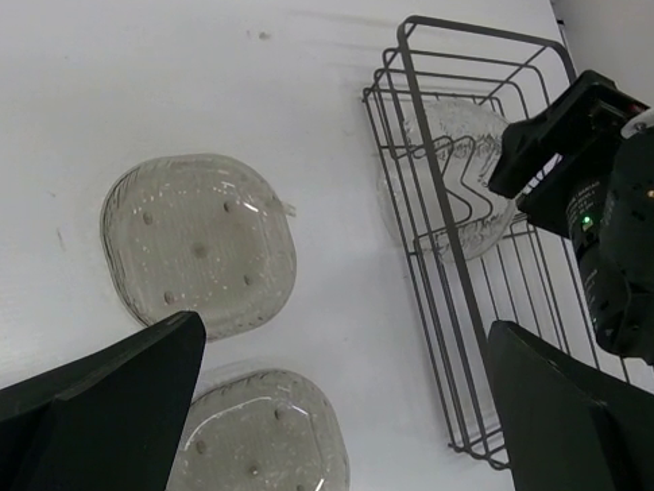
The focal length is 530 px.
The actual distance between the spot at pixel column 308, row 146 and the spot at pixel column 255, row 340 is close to 18.9 cm.
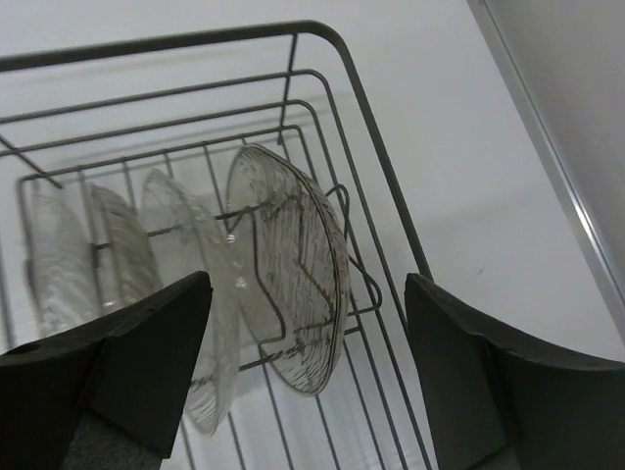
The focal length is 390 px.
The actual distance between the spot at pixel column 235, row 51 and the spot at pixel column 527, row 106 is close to 30.9 cm.
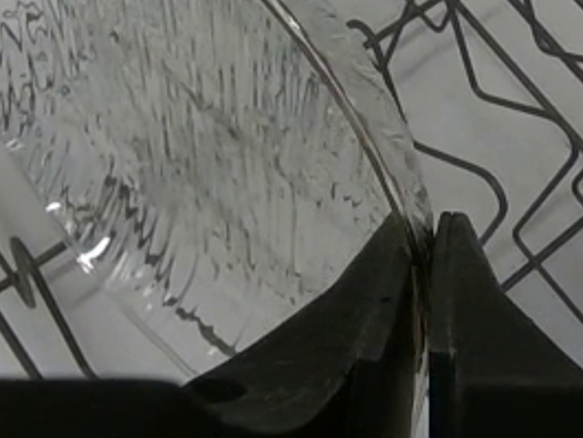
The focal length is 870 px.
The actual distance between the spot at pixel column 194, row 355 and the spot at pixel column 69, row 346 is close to 13.1 cm.
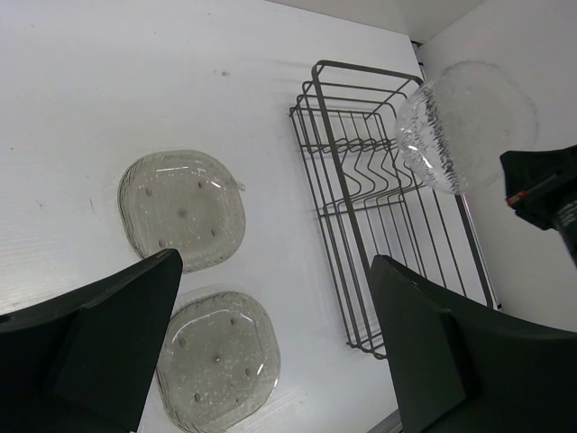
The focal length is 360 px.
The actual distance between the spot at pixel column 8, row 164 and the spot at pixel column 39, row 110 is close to 6.6 cm.
